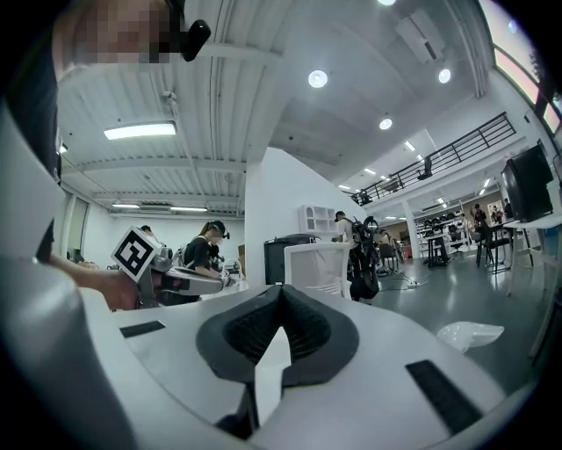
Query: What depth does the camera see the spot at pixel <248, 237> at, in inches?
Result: Roughly 73.4 in.
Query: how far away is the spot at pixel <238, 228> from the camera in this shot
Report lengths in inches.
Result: The depth is 172.9 in.
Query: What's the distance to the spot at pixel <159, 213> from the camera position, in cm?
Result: It's 372.4 cm away.
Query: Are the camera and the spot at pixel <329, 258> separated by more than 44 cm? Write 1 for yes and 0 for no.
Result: 1
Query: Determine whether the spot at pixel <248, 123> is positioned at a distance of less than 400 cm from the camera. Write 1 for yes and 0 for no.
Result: 1
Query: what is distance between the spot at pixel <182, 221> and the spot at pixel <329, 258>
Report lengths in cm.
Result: My estimate is 494.2 cm.
